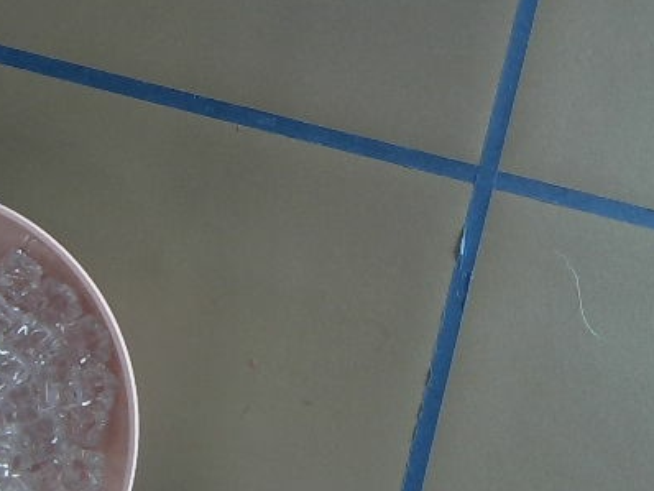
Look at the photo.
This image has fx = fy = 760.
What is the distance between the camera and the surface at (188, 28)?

It's 40.8cm away.

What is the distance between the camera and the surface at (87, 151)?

It's 40.0cm away.

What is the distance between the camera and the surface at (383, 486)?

It's 40.2cm away.

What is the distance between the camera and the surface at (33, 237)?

It's 31.9cm away.

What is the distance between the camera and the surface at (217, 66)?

It's 40.8cm away.

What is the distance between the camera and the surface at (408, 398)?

It's 40.6cm away.

